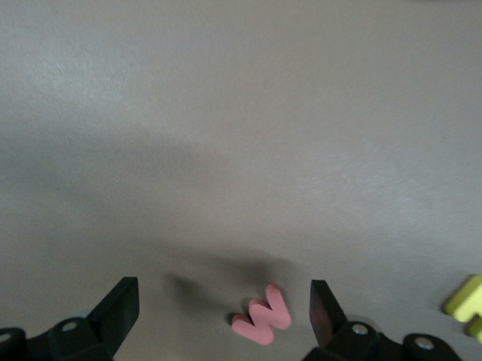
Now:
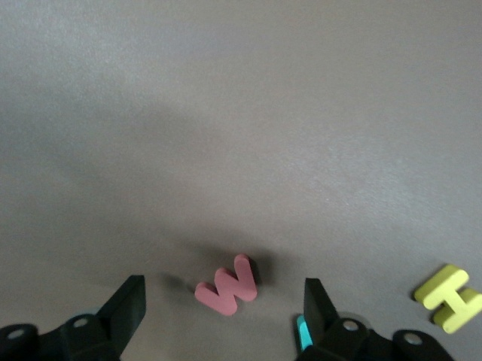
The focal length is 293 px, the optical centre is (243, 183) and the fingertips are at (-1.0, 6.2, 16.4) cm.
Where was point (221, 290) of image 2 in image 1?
[256, 321]
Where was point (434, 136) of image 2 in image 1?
[443, 153]
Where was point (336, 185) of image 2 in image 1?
[352, 208]
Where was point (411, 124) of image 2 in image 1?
[419, 145]
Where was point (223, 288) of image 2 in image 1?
[258, 319]
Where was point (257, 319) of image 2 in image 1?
[294, 346]
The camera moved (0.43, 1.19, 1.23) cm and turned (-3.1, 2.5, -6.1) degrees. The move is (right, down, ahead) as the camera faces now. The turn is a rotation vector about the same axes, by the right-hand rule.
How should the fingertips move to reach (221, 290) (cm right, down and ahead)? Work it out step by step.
Same point in image 1: (256, 321)
Lens distortion: small, but there's too little parallax to triangulate reliably
Depth ≈ 16.7 cm
Right of the camera = (x - centre x) × depth / focal length = (221 - 243) × 16.7 / 293 = -1.3 cm
Down from the camera = (y - centre y) × depth / focal length = (290 - 183) × 16.7 / 293 = 6.1 cm
From the fingertips = (right, down, depth) - fingertips = (-1.3, 6.1, 16.7) - (-1.0, 6.2, 16.4) = (-0.3, -0.1, 0.3) cm
Would closing now pinch that exact spot? yes
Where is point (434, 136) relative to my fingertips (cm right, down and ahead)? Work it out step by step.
Same point in image 1: (443, 153)
Lens distortion: small
With the camera's turn undone = (443, 153) rotated by (3.1, -2.5, 6.1) degrees = (429, 158)
Parallax in y = 158 - 136 = 22 px
Pixels from centre = 158 - 183 = -25 px
Depth = (focal length × move down - pixels from centre × move ahead) / parallax = (293 × 1.19 - (-25) × 1.23) / 22 = (348.67 - (-30.75)) / 22 = 379.42 / 22 = 17.2 cm
Right of the camera = (x - centre x) × depth / focal length = (434 - 243) × 17.2 / 293 = 11.2 cm
Down from the camera = (y - centre y) × depth / focal length = (136 - 183) × 17.2 / 293 = -2.8 cm
From the fingertips = (right, down, depth) - fingertips = (11.2, -2.8, 17.2) - (-1.0, 6.2, 16.4) = (12.2, -9.0, 0.8) cm
Would closing now pinch that exact spot? no
